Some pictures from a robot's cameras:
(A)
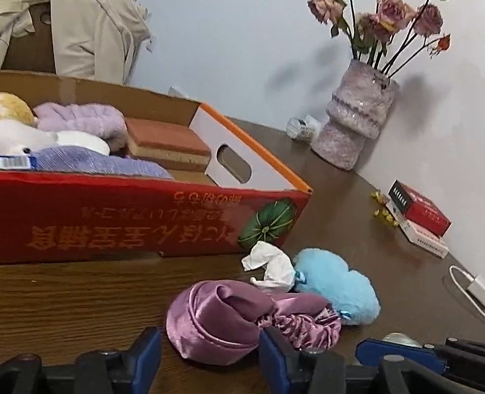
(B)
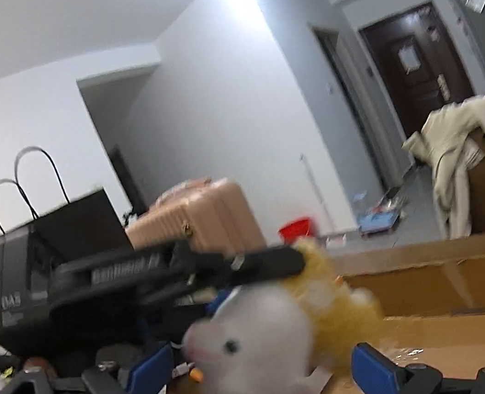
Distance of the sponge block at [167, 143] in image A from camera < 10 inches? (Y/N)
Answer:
N
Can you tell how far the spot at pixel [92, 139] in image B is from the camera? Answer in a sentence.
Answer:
The spot at pixel [92, 139] in image B is at a depth of 112.5 inches.
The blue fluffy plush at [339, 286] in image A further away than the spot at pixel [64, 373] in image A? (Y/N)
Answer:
Y
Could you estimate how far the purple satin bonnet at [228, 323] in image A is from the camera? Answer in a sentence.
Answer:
The camera sees the purple satin bonnet at [228, 323] in image A at a depth of 7.5 inches.
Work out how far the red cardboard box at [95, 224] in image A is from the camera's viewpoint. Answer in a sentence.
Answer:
The image puts the red cardboard box at [95, 224] in image A at a depth of 8.8 inches.
